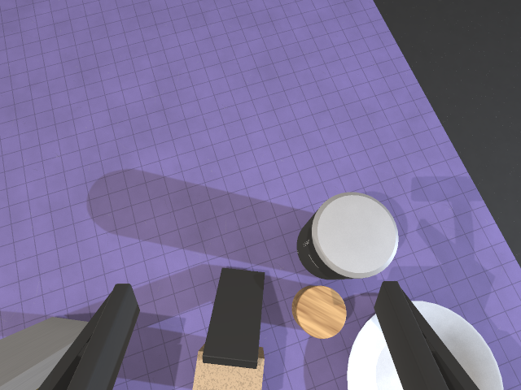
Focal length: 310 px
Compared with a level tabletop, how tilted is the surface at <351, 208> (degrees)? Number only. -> 0
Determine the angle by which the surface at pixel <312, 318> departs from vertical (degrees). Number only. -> 90
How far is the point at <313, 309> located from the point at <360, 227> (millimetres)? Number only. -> 102
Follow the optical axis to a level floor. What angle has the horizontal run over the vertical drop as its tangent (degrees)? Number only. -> 16
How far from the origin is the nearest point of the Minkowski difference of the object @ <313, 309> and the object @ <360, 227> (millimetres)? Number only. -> 9
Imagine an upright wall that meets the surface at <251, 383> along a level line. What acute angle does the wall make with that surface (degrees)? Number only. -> 90
